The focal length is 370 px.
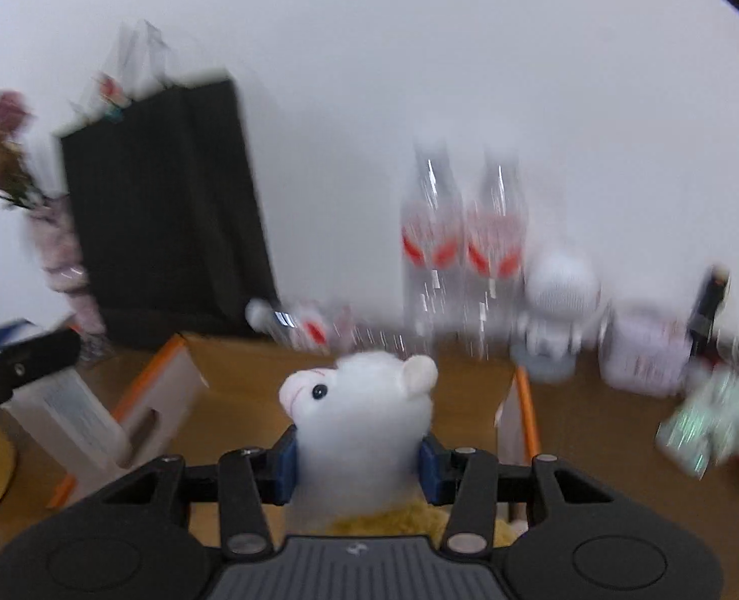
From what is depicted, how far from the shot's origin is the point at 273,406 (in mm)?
350

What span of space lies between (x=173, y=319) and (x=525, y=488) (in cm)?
41.7

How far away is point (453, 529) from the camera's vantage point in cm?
5.7

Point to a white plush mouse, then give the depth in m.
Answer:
(357, 394), 0.114 m

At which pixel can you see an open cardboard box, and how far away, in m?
(256, 364), 0.337 m

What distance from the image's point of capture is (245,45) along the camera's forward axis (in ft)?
1.05

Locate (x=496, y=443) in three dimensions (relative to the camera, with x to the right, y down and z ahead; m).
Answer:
(0.111, 0.121, 0.292)

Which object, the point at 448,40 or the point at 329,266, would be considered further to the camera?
the point at 329,266

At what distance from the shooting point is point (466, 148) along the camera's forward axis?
0.34m

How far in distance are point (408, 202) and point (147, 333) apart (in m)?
0.36

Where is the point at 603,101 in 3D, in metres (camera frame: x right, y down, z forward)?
(0.224, -0.199, 0.273)

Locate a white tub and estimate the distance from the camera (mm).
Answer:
(645,349), 316 mm

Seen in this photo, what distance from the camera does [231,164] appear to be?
0.38 m

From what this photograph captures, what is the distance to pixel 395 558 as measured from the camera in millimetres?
48

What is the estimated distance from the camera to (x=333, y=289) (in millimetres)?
471

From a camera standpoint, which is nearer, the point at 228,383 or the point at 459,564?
the point at 459,564

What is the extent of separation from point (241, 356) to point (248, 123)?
257 millimetres

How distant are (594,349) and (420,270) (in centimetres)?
24.1

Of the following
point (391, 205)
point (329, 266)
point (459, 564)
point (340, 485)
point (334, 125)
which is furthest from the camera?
point (329, 266)

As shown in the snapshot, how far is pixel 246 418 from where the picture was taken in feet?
1.11
